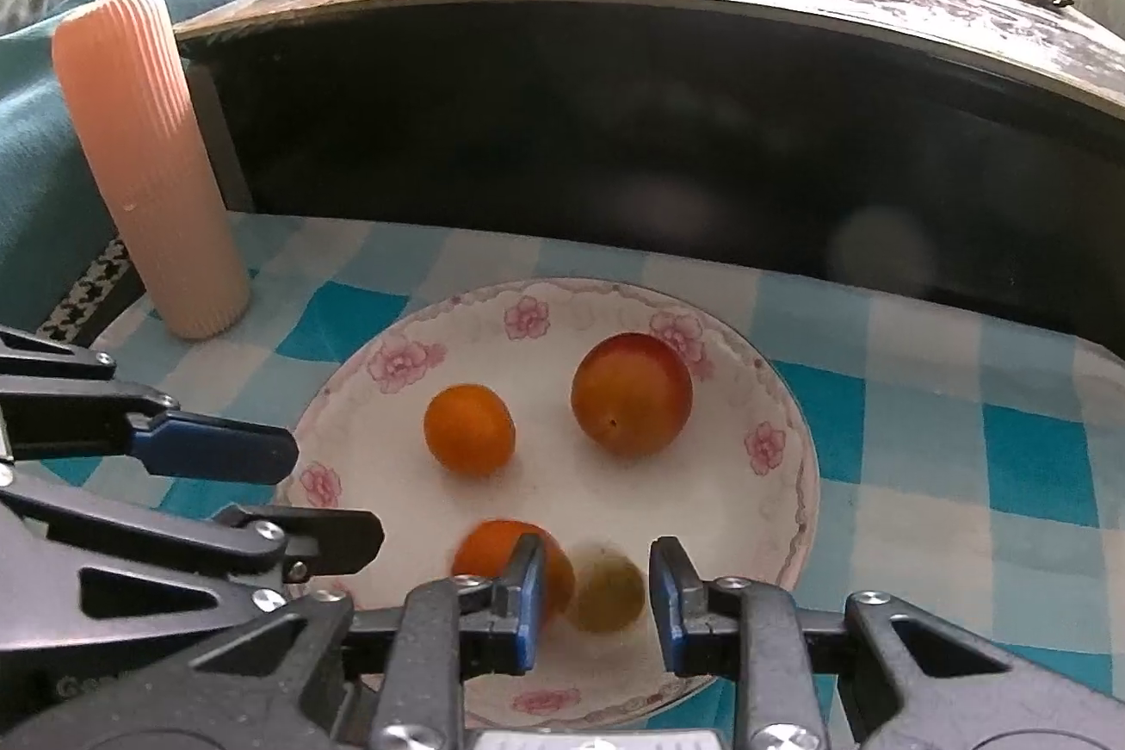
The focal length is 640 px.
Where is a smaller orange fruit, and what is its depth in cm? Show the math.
Location: (470, 430)
Endpoints: (469, 384), (469, 478)
Size in pixels = 478 - 384 = 94 px
Real size ≈ 3.3 cm
Distance = focal length · real size / size in pixels = 640 · 3.3 / 94 = 22.5 cm
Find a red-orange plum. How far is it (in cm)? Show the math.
Location: (632, 393)
Endpoints: (589, 438), (676, 351)
Size in pixels = √((676 - 589)² + (438 - 351)²) = 123 px
Real size ≈ 4.3 cm
Distance = focal length · real size / size in pixels = 640 · 4.3 / 123 = 22.4 cm
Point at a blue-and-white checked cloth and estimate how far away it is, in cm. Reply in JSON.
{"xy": [920, 425], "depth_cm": 24.3}
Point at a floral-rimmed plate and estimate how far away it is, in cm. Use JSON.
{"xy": [791, 460], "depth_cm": 20.3}
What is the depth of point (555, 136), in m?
0.279
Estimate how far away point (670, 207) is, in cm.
29.1
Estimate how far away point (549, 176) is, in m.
0.299
